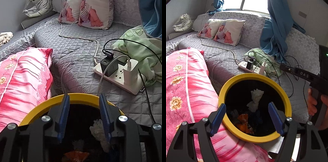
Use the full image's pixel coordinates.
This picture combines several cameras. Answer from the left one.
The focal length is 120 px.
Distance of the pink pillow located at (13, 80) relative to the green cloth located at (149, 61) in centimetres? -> 49.1 centimetres
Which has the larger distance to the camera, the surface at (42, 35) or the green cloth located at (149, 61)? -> The surface at (42, 35)
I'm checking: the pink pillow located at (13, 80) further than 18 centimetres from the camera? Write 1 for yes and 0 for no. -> 1
